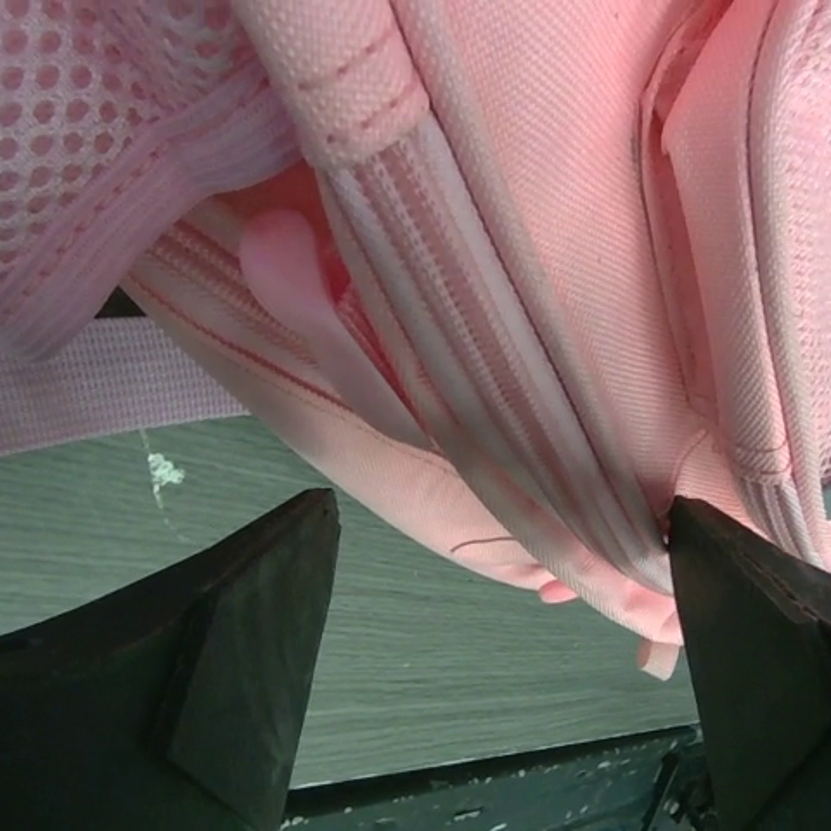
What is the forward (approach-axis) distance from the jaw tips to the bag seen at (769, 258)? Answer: ~0.007m
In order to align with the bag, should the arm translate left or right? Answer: right
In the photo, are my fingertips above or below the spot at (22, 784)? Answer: above
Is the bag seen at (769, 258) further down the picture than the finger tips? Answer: no
